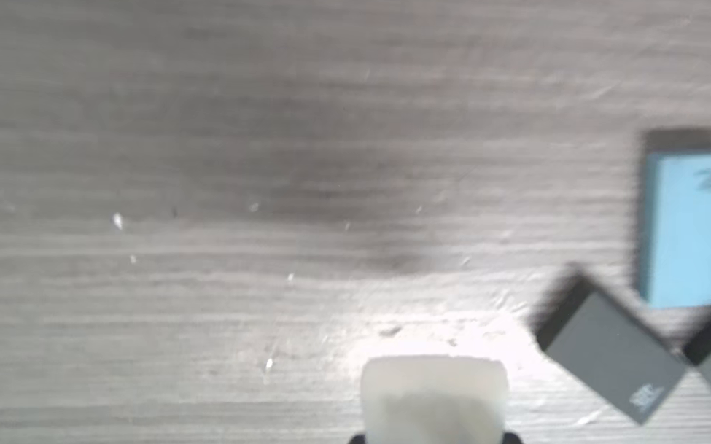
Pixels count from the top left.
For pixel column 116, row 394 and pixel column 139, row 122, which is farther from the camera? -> pixel column 116, row 394
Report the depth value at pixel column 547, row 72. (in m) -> 0.129 m
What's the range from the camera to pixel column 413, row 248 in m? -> 0.144 m
